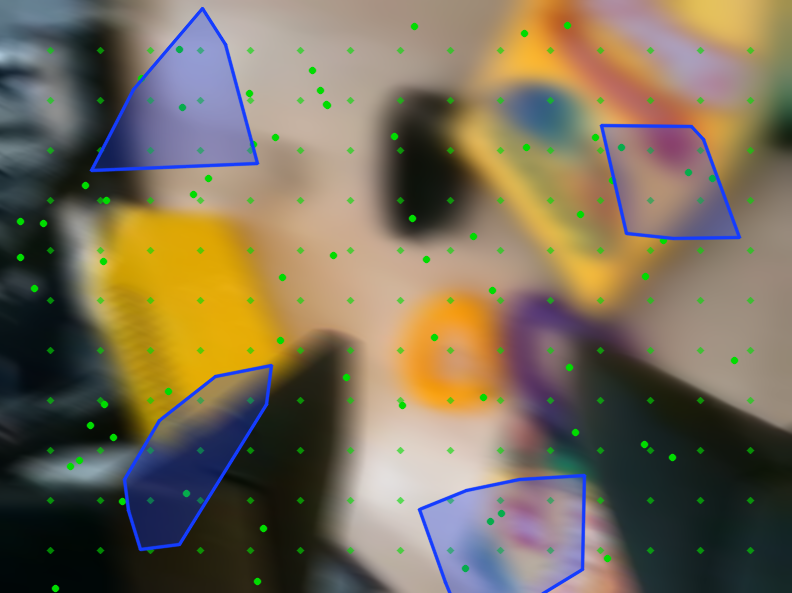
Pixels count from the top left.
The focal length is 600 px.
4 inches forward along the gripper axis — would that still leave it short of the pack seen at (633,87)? no
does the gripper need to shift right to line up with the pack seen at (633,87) yes
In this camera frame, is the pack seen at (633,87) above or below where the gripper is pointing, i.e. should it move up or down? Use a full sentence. In the wrist camera frame, the gripper points at the pack seen at (633,87) by going up.
